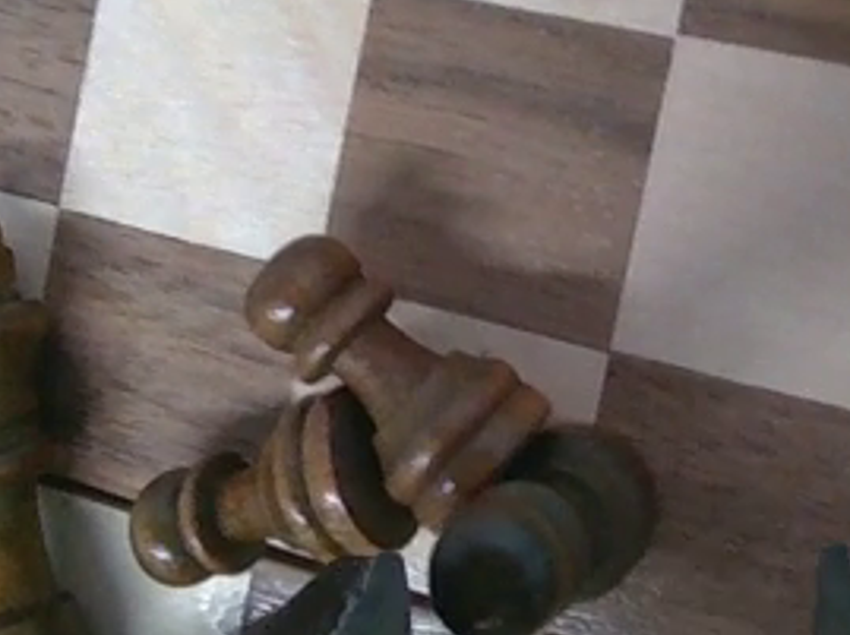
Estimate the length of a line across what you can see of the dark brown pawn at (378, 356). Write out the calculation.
Real size ≈ 2.8 cm
Edge pixels: (276, 254), (495, 473)
Apparent size = sqrt((495 - 276)^2 + (473 - 254)^2) = 310 px
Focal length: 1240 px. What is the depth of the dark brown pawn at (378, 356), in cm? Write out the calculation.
Distance = focal length * real size / apparent size = 1240 * 2.8 / 310 = 11.2 cm
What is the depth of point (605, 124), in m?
0.115
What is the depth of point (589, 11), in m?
0.116
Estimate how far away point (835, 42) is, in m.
0.110
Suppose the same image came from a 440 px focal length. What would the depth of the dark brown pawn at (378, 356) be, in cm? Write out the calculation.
Distance = focal length * real size / apparent size = 440 * 2.8 / 310 = 4.0 cm
